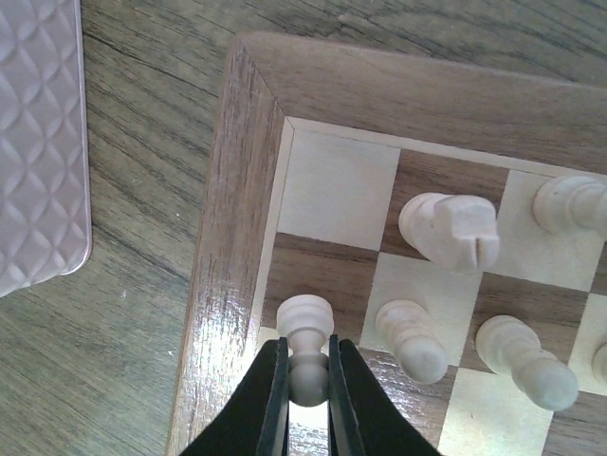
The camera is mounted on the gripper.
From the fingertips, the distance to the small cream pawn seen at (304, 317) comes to 1.2 centimetres.
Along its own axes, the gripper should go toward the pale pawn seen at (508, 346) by 5.3 centimetres to the right and 0.2 centimetres up.
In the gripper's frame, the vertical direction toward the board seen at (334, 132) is up.
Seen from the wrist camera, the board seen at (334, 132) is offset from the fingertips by 0.7 centimetres to the right.
